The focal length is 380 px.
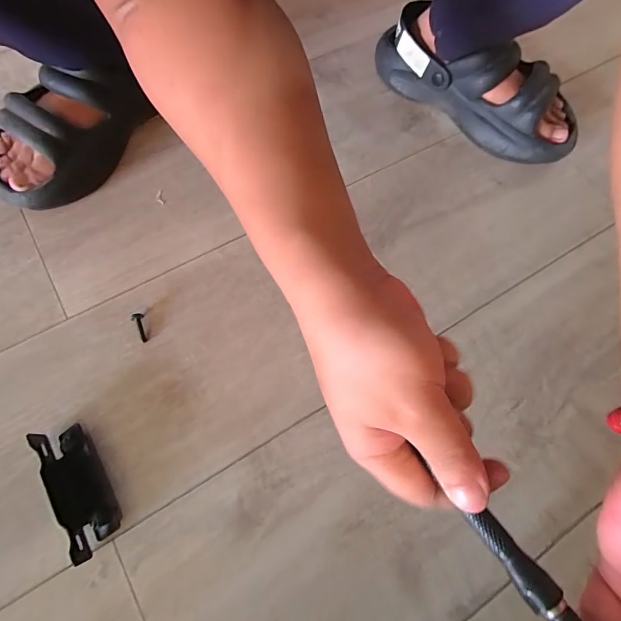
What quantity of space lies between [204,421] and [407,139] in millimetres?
408

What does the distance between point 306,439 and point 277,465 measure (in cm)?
3.4

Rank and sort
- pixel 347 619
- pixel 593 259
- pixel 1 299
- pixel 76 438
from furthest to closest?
1. pixel 593 259
2. pixel 1 299
3. pixel 76 438
4. pixel 347 619

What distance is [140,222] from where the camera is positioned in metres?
0.42

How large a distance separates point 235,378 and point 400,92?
0.42 m

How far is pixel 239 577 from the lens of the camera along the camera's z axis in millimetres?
305

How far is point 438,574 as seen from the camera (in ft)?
1.04

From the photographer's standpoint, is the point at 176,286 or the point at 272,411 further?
the point at 176,286

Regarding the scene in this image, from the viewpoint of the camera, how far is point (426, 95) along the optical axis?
485 mm

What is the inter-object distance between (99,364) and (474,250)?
0.40m

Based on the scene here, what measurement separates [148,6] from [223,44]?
47 mm

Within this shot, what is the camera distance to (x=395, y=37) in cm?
46.1

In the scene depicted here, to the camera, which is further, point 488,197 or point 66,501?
point 488,197

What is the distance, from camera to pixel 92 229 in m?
0.41

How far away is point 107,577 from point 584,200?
616 mm

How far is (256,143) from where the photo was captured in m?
0.21

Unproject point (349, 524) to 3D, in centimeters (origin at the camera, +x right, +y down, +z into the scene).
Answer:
(3.3, 18.3, 32.8)

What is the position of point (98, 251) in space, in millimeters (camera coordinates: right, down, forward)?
(-221, -62, 399)

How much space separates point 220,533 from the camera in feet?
1.04

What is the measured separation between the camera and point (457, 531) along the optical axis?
1.074ft

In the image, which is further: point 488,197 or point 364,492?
point 488,197

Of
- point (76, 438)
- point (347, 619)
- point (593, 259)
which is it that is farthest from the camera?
point (593, 259)

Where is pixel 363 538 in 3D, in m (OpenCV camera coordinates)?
(0.045, 0.193, 0.325)
